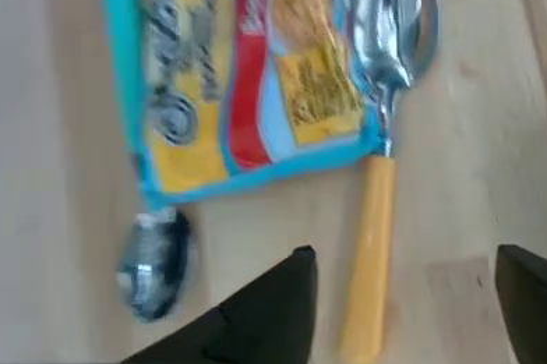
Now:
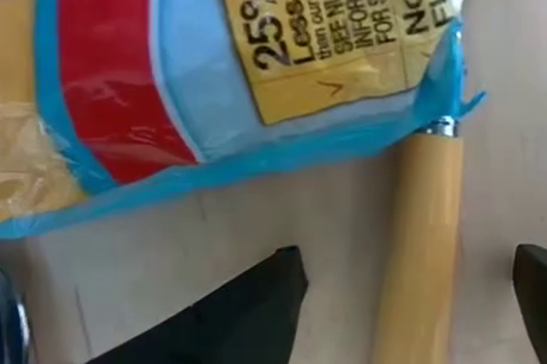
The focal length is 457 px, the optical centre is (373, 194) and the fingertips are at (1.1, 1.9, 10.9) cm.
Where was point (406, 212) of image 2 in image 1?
[367, 194]
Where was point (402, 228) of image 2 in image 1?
[365, 202]
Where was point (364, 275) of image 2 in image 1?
[349, 239]
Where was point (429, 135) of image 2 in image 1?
[375, 156]
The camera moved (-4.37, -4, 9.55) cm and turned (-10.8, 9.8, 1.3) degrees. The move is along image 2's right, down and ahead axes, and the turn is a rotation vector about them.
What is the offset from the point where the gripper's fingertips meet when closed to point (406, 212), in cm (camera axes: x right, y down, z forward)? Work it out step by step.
In image 1: (367, 194)
Lens distortion: small
With the camera's turn undone = (367, 194) rotated by (10.8, -9.8, -1.3) degrees = (286, 107)
Shift in x = 286 − 406 = -120 px
Pixels from centre = 286 − 373 = -87 px
Depth = (focal length × move right − pixels from centre × move ahead) ÷ shift = (457 × (-4.37) − (-87) × 9.55) ÷ (-120) = (-1997.09 − (-830.85)) ÷ (-120) = -1166.24 ÷ (-120) = 9.7 cm
Right of the camera = (x − centre x) × depth ÷ focal length = (406 − 373) × 9.7 ÷ 457 = 0.7 cm
Down from the camera = (y − centre y) × depth ÷ focal length = (212 − 194) × 9.7 ÷ 457 = 0.4 cm
From the fingertips = (right, down, depth) − fingertips = (0.7, 0.4, 9.7) − (1.1, 1.9, 10.9) = (-0.4, -1.5, -1.2) cm
Between the fingers? maybe
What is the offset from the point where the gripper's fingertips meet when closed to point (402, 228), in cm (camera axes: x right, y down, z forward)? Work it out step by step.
In image 1: (365, 202)
Lens distortion: small
With the camera's turn undone = (365, 202) rotated by (10.8, -9.8, -1.3) degrees = (284, 115)
Shift in x = 284 − 402 = -118 px
Pixels from centre = 284 − 373 = -89 px
Depth = (focal length × move right − pixels from centre × move ahead) ÷ shift = (457 × (-4.37) − (-89) × 9.55) ÷ (-118) = (-1997.09 − (-849.95)) ÷ (-118) = -1147.14 ÷ (-118) = 9.7 cm
Right of the camera = (x − centre x) × depth ÷ focal length = (402 − 373) × 9.7 ÷ 457 = 0.6 cm
Down from the camera = (y − centre y) × depth ÷ focal length = (228 − 194) × 9.7 ÷ 457 = 0.7 cm
From the fingertips = (right, down, depth) − fingertips = (0.6, 0.7, 9.7) − (1.1, 1.9, 10.9) = (-0.5, -1.2, -1.2) cm
Between the fingers? maybe
